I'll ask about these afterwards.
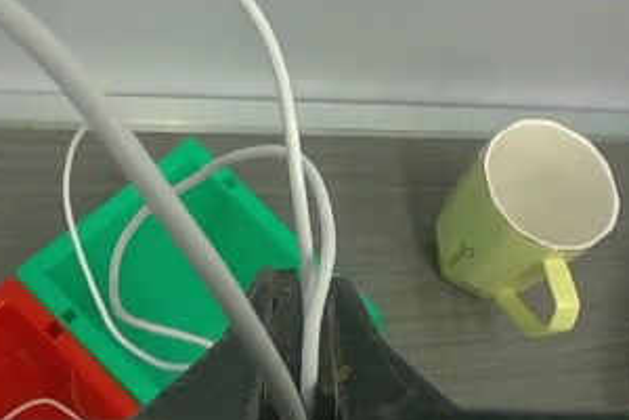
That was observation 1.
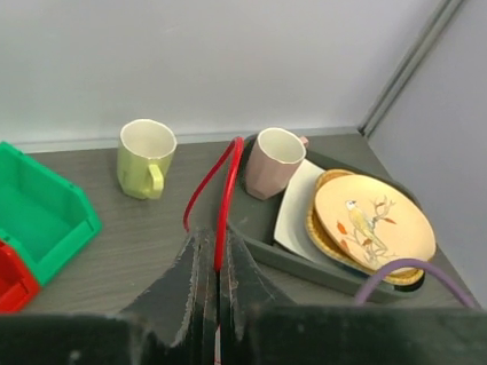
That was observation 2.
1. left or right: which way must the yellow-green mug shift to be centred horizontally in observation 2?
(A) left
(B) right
(B)
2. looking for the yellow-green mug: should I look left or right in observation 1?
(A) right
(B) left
(A)
